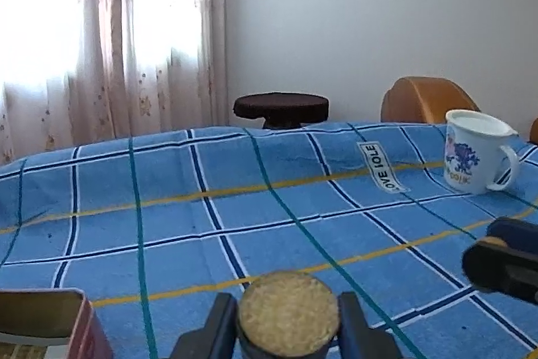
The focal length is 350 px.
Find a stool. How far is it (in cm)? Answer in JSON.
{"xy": [281, 108], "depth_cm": 202.5}
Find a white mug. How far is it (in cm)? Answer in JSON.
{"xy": [477, 139], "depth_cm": 38.9}
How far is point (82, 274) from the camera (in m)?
0.262
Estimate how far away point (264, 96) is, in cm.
226.7
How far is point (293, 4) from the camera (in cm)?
221.0
